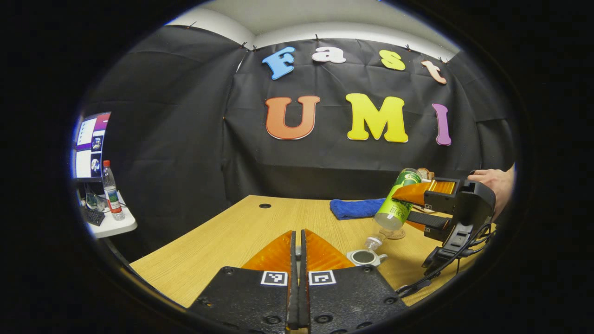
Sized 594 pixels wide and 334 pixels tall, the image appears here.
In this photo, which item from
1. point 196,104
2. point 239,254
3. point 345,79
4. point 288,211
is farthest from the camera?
point 345,79

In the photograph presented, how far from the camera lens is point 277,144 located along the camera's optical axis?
0.765 meters

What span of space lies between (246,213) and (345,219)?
0.361 meters

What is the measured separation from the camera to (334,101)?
2.295 ft

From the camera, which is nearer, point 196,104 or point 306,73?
point 196,104

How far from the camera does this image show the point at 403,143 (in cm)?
60.1

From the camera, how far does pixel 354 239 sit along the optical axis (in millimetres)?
335

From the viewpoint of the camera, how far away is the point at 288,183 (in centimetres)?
75.2

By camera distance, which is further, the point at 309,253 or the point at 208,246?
the point at 208,246

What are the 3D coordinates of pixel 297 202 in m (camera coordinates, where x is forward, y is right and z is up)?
(0.659, 0.003, -0.177)

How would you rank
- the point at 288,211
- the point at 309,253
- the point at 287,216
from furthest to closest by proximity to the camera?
the point at 288,211 → the point at 287,216 → the point at 309,253

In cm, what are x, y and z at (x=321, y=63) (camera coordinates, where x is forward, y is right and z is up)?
(70.6, 15.7, 77.0)

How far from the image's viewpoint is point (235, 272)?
6.2cm

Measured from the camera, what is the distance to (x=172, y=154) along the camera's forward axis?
1.734 feet

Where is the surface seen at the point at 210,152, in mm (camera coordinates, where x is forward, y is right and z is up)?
(733, -491, 105)

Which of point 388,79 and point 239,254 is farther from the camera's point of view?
point 388,79

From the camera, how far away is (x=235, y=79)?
81.4 cm

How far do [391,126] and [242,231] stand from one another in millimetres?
819

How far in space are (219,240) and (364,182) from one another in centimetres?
65.3

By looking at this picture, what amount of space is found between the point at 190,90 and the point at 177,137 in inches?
12.37

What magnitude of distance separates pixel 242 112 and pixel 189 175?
1.683ft

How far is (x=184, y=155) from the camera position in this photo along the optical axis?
59.0 centimetres

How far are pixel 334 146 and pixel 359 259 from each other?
0.593m
